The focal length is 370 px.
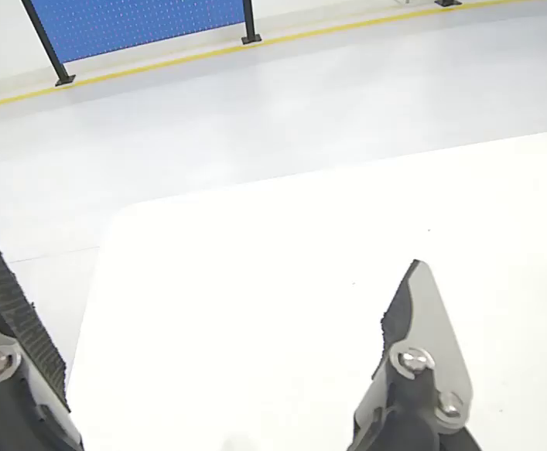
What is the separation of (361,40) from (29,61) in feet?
7.447

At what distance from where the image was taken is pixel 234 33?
2735mm

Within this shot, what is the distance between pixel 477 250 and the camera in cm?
39.5

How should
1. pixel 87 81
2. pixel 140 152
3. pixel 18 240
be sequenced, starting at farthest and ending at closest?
pixel 87 81
pixel 140 152
pixel 18 240

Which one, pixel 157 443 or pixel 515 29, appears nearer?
pixel 157 443

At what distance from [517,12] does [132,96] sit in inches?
103.20

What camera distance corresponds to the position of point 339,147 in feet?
5.864

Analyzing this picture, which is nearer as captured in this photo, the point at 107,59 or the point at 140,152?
the point at 140,152

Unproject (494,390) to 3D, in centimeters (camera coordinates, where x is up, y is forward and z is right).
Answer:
(-12.8, 29.5, 17.1)

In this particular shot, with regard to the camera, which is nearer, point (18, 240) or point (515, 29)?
point (18, 240)

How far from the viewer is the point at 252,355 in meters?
0.325

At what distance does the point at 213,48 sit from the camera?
9.115 ft

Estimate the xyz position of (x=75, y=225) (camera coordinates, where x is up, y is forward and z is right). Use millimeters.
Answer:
(4, 1572, -891)

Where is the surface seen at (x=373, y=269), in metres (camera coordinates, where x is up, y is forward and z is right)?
(-0.045, 0.385, 0.100)

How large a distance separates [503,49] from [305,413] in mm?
2660

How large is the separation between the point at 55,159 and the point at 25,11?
3.679 ft

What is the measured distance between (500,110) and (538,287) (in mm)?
1815

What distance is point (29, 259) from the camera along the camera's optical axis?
144.8cm

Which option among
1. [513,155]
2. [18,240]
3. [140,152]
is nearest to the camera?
[513,155]

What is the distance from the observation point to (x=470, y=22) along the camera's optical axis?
102.63 inches

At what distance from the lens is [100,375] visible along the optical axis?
31.6 cm

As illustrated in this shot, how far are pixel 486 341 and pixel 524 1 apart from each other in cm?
337.7

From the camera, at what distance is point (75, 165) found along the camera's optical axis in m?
1.896
